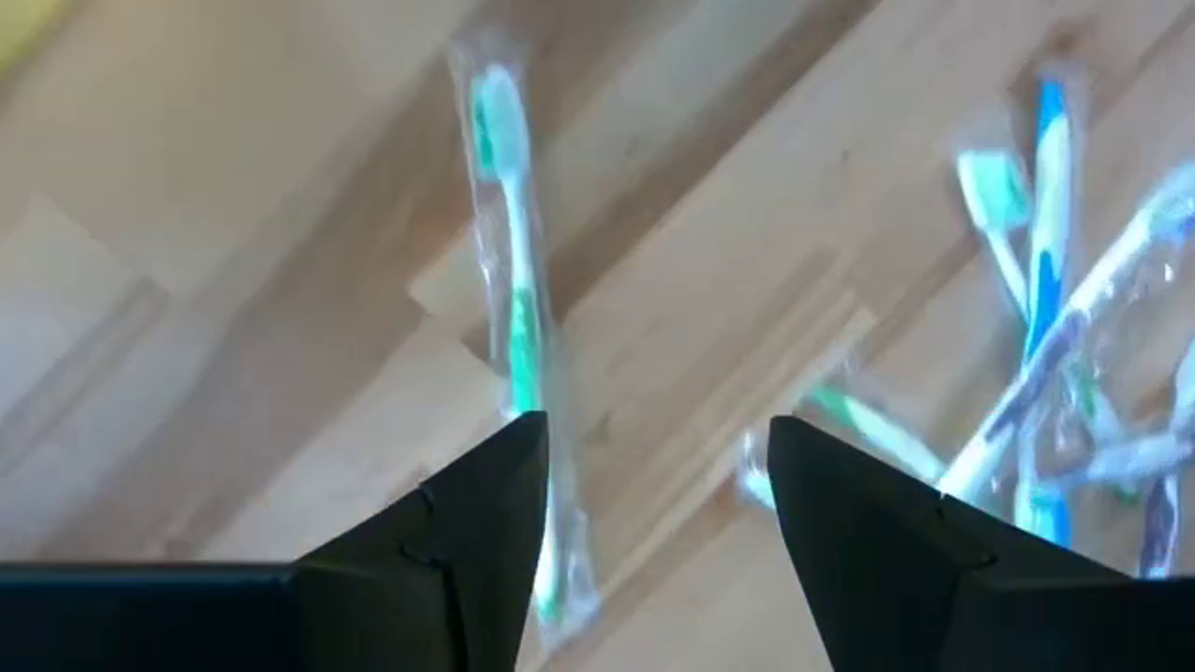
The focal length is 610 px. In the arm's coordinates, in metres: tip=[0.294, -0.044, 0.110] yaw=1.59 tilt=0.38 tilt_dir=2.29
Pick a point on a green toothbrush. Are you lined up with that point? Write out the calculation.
Green toothbrush: at (523, 350)
Where the gripper would land: (544, 366)
Error right in the picture ≈ -0.007 m
Error up in the picture ≈ 0.005 m
Picture right, in the arm's axes = (cos(yaw), sin(yaw)) = (cos(1.59), sin(1.59)) = (-0.019, 1.000)
Picture up, in the arm's axes = (-sin(yaw), cos(yaw)) = (-1.000, -0.019)
Move = error right * picture right + error up * picture up = -0.007 * (-0.019, 1.000) + 0.005 * (-1.000, -0.019) = (-0.005, -0.007) m
New position = tip + move = (0.294, -0.044) + (-0.005, -0.007) = (0.289, -0.051) m
Distance to move = sqrt((-0.005)^2 + (-0.007)^2) = 0.009 m
Lined up (within 0.02 m)? 0.009 < 0.02, so yes
